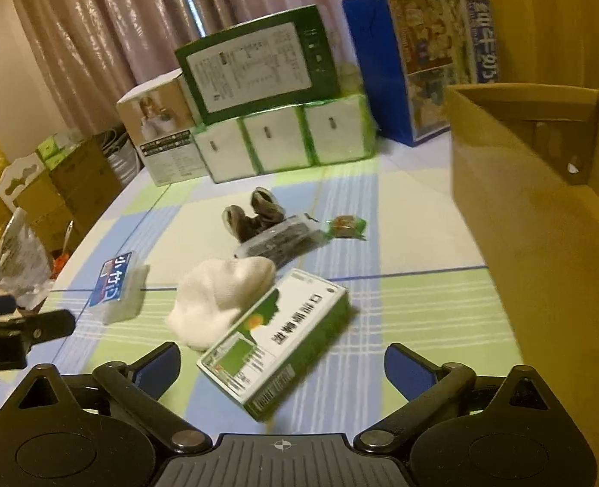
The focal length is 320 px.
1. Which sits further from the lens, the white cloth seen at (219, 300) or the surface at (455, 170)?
The surface at (455, 170).
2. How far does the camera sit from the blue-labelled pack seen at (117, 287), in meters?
0.313 m.
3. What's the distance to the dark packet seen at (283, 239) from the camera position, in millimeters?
311 mm.
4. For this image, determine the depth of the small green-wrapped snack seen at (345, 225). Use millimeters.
319 mm.
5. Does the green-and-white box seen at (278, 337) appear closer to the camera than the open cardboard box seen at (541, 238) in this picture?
Nope.
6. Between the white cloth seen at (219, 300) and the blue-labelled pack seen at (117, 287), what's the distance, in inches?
5.9 in.
